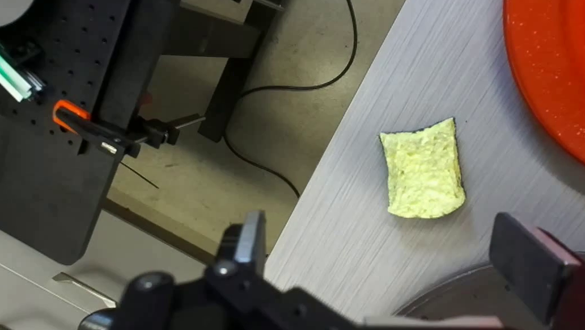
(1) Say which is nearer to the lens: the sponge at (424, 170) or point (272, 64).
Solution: Should be the sponge at (424, 170).
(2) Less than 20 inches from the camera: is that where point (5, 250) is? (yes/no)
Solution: no
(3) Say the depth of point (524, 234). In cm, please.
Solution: Roughly 13.7 centimetres.
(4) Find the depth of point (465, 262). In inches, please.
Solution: I'd estimate 12.7 inches.
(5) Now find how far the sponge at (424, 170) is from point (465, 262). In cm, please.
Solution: I get 8.8 centimetres.
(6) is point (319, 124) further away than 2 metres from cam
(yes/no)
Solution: no
